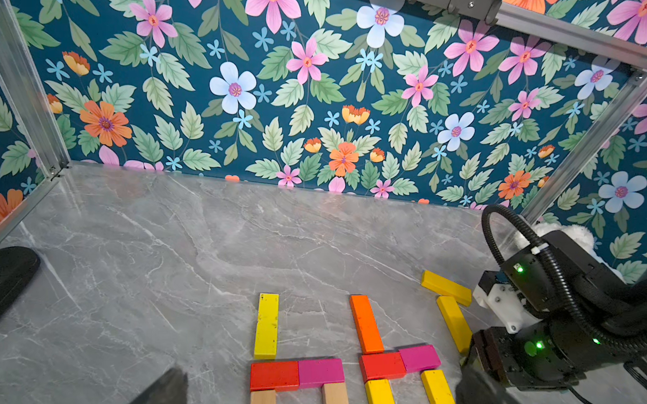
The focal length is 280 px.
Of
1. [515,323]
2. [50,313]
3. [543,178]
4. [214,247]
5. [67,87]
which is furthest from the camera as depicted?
[543,178]

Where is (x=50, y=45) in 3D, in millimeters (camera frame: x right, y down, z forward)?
(-455, -243, 493)

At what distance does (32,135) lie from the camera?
54.5 cm

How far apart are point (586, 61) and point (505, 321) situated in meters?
0.55

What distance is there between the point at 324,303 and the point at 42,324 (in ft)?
1.20

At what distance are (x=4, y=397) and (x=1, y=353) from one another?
0.05m

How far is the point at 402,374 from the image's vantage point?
0.37 metres

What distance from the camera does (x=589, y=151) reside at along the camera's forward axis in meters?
0.66

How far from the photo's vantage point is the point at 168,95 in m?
0.55

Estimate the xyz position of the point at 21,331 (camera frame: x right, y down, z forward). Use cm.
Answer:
(-36.3, 14.7, 33.2)

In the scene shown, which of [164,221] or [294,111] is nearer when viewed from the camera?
[164,221]

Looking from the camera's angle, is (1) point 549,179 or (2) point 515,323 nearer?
(2) point 515,323

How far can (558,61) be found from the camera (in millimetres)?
571

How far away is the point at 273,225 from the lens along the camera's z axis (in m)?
0.56

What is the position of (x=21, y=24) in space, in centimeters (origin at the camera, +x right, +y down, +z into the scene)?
(-48.1, -26.4, 47.4)

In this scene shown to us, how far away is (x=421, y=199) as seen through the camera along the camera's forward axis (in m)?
0.75

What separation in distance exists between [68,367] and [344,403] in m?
0.32

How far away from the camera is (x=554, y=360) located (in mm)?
279

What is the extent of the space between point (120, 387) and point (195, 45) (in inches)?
19.44

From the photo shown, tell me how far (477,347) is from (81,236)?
610 millimetres

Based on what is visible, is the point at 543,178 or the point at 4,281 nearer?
the point at 4,281

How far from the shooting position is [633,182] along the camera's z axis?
0.59 m

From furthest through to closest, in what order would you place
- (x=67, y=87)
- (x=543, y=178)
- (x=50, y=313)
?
(x=543, y=178) > (x=67, y=87) > (x=50, y=313)
